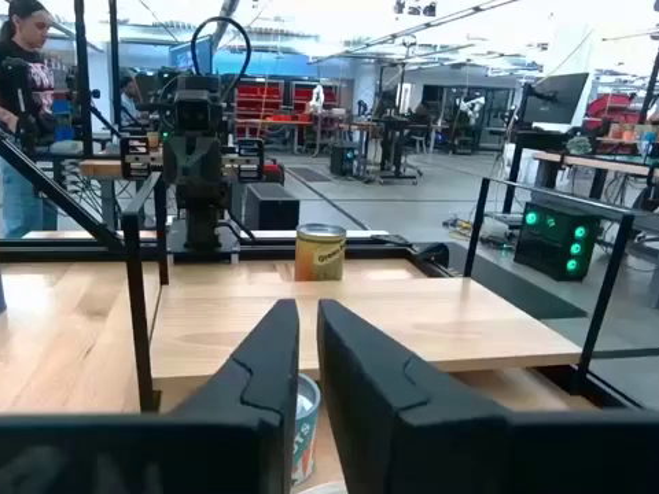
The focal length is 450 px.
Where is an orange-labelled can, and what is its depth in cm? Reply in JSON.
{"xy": [320, 244], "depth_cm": 57.4}
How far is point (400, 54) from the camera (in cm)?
496.5
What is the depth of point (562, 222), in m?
3.561
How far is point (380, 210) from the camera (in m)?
4.563
